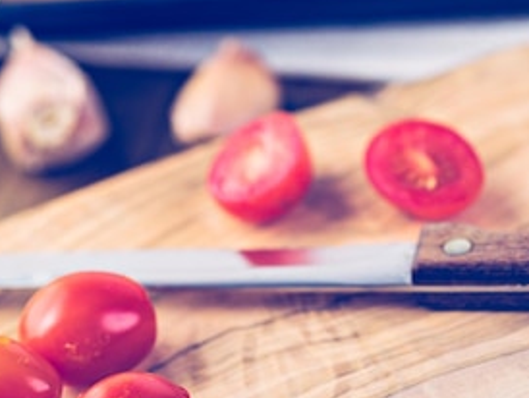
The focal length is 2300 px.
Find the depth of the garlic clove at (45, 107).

around 22.8 inches

